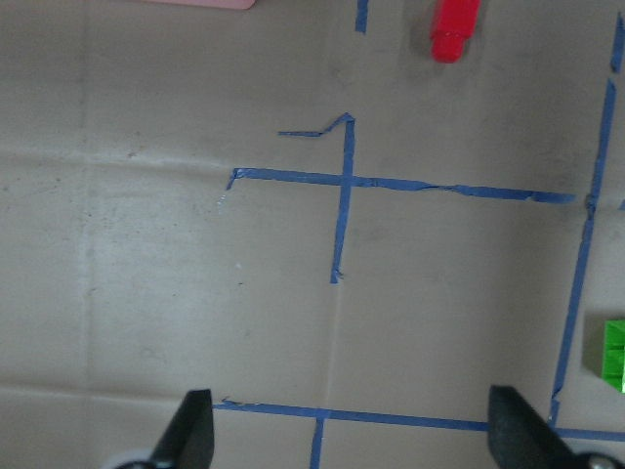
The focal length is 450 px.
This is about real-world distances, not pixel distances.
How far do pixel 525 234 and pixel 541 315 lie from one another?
0.276 ft

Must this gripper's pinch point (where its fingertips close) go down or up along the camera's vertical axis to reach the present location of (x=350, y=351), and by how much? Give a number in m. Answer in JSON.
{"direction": "down", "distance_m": 0.062}

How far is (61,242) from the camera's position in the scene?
0.447 m

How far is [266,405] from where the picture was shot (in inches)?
18.54

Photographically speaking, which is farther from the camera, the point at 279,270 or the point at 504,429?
the point at 279,270

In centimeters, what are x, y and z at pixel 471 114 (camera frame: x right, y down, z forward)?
(14.3, -11.0, 42.4)

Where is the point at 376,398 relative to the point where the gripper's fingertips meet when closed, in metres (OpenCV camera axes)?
(0.049, 0.113, 0.308)

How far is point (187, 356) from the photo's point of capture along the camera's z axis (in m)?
0.464

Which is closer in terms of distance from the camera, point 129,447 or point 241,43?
point 241,43

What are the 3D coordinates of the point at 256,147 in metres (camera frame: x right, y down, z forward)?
(-0.059, -0.081, 0.431)

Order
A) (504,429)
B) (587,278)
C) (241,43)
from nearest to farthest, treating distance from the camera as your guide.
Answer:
1. (504,429)
2. (241,43)
3. (587,278)

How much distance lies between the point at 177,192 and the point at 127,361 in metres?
0.183

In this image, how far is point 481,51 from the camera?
1.361ft

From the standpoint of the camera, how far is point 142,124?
1.408 ft

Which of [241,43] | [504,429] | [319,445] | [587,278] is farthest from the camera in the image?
[319,445]

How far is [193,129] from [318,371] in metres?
0.271

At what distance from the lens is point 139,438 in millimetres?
479

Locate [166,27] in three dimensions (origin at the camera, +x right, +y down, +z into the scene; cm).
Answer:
(-14.0, -18.8, 41.5)

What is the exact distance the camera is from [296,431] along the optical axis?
475 mm

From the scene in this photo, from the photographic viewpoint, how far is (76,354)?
465 millimetres

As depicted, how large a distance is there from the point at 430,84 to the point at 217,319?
0.309 meters

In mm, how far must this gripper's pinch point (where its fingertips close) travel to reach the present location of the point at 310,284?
292

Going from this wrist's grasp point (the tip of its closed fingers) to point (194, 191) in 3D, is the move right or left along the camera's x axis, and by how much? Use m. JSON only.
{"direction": "left", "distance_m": 0.131}

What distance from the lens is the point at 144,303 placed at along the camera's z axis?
0.456 metres

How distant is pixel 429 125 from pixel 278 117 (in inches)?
5.59

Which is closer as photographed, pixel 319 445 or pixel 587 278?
pixel 587 278

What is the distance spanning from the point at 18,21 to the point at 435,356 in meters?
0.515
